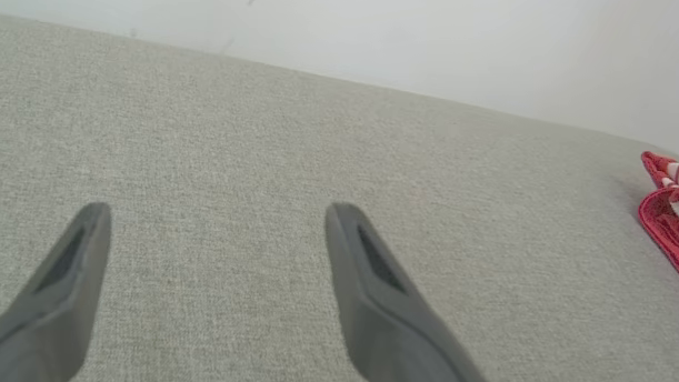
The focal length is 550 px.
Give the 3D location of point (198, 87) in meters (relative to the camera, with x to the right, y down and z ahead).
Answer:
(-0.090, -0.067, 0.334)

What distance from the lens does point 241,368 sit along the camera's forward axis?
19.4 cm

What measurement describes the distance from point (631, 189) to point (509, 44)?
28.7 centimetres

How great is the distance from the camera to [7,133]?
0.225 m

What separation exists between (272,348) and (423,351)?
0.465 feet

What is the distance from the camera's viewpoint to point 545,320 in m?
0.292

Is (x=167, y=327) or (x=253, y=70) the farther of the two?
(x=253, y=70)

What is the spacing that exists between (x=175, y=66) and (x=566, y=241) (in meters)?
0.270

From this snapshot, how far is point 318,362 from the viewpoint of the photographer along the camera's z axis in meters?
0.211

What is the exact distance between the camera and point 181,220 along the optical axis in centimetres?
23.1

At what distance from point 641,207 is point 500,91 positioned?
0.349 meters

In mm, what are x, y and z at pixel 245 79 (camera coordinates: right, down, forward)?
(-67, -79, 375)

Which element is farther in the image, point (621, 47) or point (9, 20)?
point (621, 47)

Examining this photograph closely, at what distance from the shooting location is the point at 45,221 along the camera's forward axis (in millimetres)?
197

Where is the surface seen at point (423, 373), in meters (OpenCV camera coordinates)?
(0.010, 0.023, 0.072)

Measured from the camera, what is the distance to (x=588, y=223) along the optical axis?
0.397 meters

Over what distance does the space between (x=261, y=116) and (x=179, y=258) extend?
0.459ft

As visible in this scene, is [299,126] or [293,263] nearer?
[293,263]

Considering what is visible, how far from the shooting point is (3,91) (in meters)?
0.246

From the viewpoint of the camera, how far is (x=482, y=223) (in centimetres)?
33.6

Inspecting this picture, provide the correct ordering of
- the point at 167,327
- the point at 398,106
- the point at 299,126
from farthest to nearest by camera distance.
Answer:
1. the point at 398,106
2. the point at 299,126
3. the point at 167,327

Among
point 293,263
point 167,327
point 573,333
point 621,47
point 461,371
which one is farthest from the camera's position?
point 621,47

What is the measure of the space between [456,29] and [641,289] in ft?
1.297
